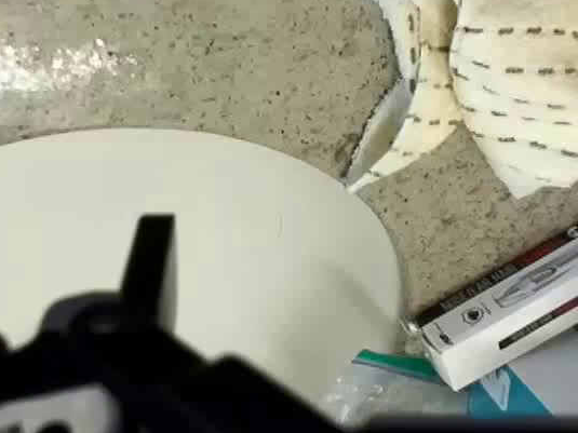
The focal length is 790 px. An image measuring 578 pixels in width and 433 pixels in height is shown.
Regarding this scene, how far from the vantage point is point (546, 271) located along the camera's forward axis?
0.586 m

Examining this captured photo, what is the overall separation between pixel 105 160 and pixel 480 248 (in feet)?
0.934

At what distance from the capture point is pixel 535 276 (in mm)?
586

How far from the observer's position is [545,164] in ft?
1.640

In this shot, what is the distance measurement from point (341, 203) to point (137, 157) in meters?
0.143

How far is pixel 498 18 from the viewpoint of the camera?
1.376 ft

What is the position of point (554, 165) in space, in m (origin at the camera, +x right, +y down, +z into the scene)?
(0.163, -0.032, 0.498)

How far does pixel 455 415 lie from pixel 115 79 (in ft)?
1.268

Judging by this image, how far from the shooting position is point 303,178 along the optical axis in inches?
19.54

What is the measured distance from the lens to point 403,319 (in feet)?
1.963

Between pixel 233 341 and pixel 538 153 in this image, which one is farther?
pixel 233 341

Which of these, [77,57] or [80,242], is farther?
[80,242]

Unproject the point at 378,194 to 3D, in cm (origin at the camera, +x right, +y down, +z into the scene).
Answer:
(5.8, -1.5, 52.2)

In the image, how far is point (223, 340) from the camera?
1.813 feet

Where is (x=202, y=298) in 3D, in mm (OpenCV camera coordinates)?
(-57, 54, 524)

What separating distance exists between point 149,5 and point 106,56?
3.5 cm

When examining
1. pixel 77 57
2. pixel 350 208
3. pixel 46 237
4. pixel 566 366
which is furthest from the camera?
pixel 566 366

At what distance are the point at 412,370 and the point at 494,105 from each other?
236 mm

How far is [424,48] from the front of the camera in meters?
0.446

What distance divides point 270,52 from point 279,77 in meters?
0.017

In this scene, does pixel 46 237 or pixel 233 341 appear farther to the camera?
pixel 233 341

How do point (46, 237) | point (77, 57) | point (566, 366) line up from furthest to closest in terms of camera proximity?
1. point (566, 366)
2. point (46, 237)
3. point (77, 57)

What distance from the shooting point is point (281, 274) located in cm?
53.6
